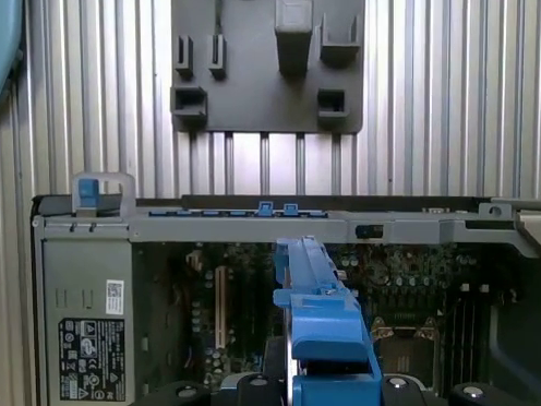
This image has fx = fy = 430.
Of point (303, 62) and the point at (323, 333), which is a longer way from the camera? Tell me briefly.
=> It's point (303, 62).
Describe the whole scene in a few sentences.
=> An open computer case lies on a ridged metal surface, showing the circuit board inside. A long blue part extends over the case from the bottom of the view. A dark grey plastic piece with raised blocks lies above the case.
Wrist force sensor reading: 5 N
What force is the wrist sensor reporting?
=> The wrist sensor is reporting 5 N.
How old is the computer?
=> The photo can't tell its age.
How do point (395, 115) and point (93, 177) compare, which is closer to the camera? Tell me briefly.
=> Point (93, 177), I think.
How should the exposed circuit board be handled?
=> Hold it by the edges and avoid static.
